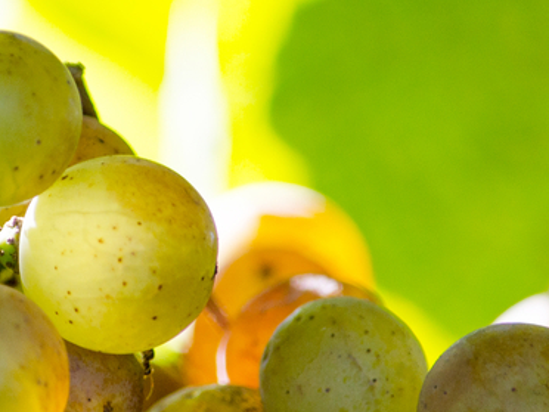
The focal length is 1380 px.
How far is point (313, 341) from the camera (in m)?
0.115
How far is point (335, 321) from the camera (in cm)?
11.5
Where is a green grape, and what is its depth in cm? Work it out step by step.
Location: (118, 254)
Opposite edges: (25, 219), (210, 288)
Span in the image = √((210 - 25)² + (288 - 219)²) = 197 px
Actual span ≈ 1.5 cm
Distance from the camera = focal length · actual span / span in the image = 1380 · 1.5 / 197 = 10.5 cm
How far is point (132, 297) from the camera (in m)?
0.104
